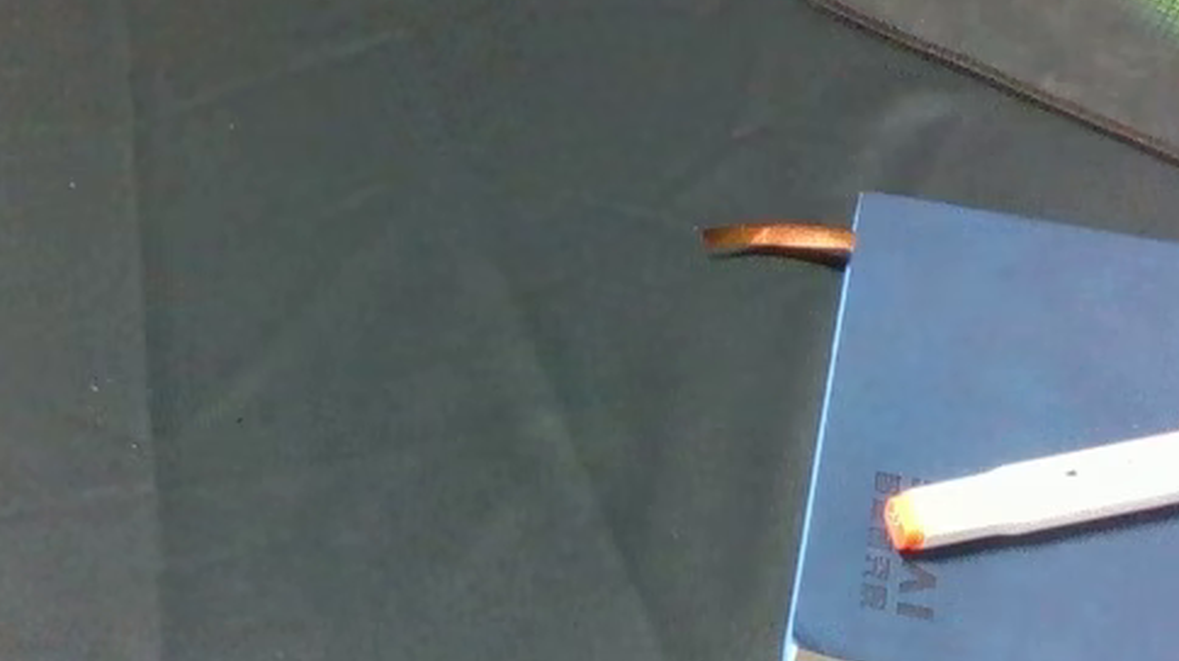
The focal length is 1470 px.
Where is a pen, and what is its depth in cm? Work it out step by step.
Pixel: (1104, 482)
Opposite edges: (1095, 448), (1108, 517)
Span in the image = sqrt((1108 - 1095)**2 + (517 - 448)**2) = 70 px
True span ~ 1.8 cm
Distance from the camera = focal length * true span / span in the image = 1470 * 1.8 / 70 = 37.8 cm
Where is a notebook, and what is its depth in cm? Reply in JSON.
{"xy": [1070, 599], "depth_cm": 36.7}
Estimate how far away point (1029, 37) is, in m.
0.489
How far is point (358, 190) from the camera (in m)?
0.456
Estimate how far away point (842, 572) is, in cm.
37.0
